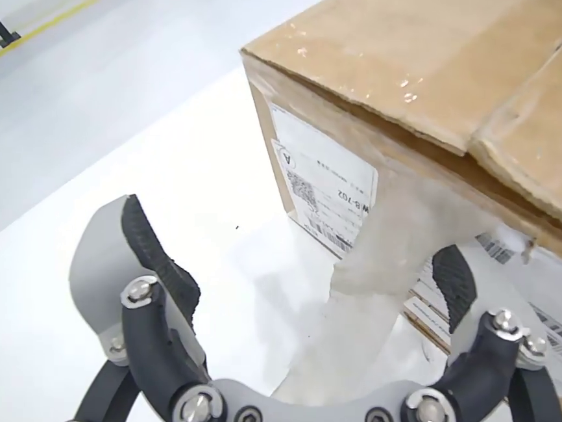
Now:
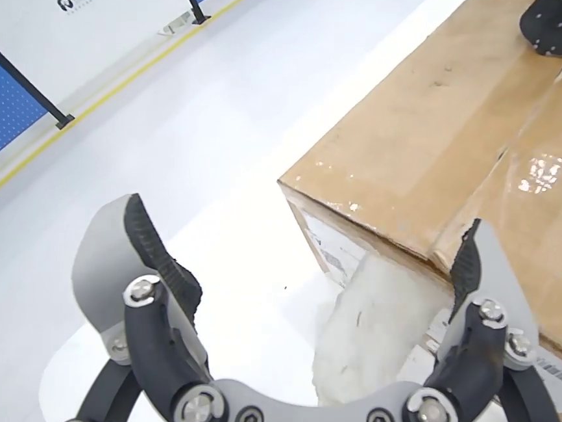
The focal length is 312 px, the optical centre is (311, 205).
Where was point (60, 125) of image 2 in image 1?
[4, 42]
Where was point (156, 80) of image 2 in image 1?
[120, 6]
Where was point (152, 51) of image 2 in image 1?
out of view
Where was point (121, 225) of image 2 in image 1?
on the gripper
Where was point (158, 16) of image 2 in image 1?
out of view
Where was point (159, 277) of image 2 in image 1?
on the gripper
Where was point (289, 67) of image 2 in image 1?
[271, 15]
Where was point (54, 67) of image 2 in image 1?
out of view
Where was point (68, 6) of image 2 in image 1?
out of view
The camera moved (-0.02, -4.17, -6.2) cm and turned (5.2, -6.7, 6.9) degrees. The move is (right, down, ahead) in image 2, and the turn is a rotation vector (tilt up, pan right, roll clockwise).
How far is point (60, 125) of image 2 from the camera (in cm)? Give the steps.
In image 1: (4, 42)
Lens distortion: too large to triangulate
Depth ~ 220.8 cm
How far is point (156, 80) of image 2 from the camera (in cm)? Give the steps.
In image 1: (120, 6)
Lens distortion: too large to triangulate
Depth ~ 224.7 cm
